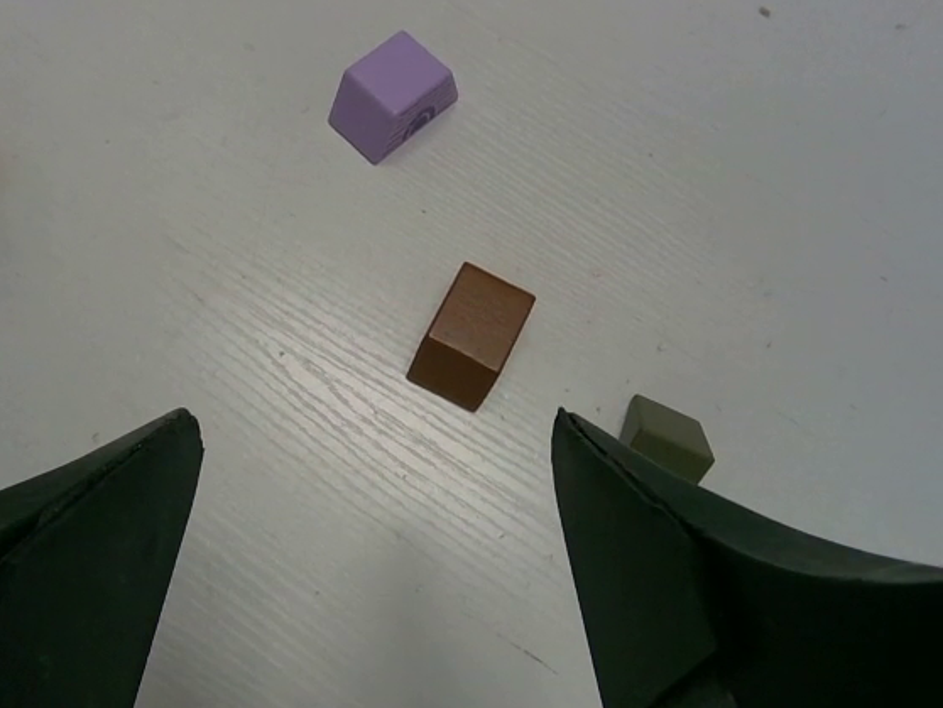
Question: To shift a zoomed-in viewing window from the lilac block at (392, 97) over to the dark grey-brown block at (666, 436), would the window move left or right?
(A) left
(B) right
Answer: (B)

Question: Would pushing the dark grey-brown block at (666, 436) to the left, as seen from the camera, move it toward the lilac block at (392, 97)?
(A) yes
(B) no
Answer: (A)

